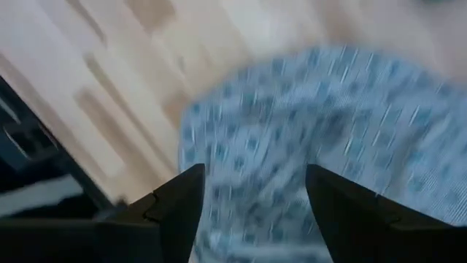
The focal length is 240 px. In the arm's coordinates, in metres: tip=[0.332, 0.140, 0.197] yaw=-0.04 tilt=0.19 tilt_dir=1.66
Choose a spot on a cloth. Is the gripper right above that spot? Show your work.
Cloth: at (292, 125)
Where the gripper would land: (246, 125)
Error right in the picture ~ 0.053 m
Error up in the picture ~ -0.001 m
Picture right, in the arm's axes = (cos(yaw), sin(yaw)) = (cos(-0.04), sin(-0.04)) = (0.999, -0.040)
Picture up, in the arm's axes = (-sin(yaw), cos(yaw)) = (0.040, 0.999)
Move = error right * picture right + error up * picture up = 0.053 * (0.999, -0.040) + (-0.001) * (0.040, 0.999) = (0.053, -0.003) m
Goal = tip + move = (0.332, 0.140) + (0.053, -0.003) = (0.385, 0.137) m
Length of the move = sqrt(0.053**2 + (-0.003)**2) = 0.053 m
Lined up (within 0.02 m)? 0.053 >= 0.02, so no
